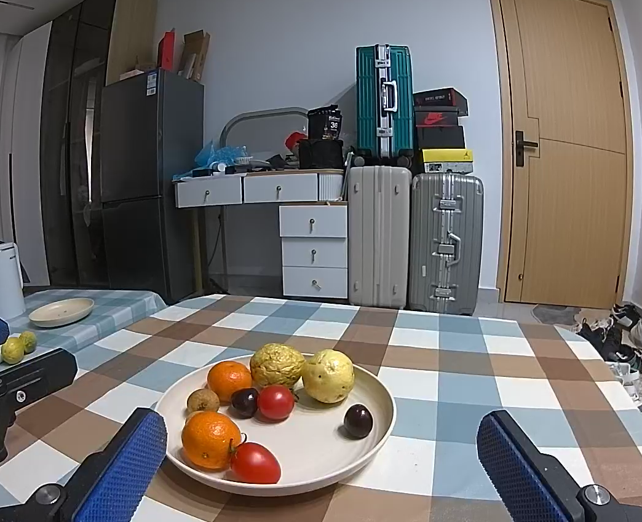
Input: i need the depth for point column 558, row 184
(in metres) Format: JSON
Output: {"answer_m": 2.01}
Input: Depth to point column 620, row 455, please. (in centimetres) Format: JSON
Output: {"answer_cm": 21}
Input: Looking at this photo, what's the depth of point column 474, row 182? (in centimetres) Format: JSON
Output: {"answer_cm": 167}
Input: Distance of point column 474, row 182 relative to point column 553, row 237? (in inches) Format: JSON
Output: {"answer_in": 35}
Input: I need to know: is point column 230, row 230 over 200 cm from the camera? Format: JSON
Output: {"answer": true}
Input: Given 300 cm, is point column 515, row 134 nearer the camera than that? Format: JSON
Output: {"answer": true}
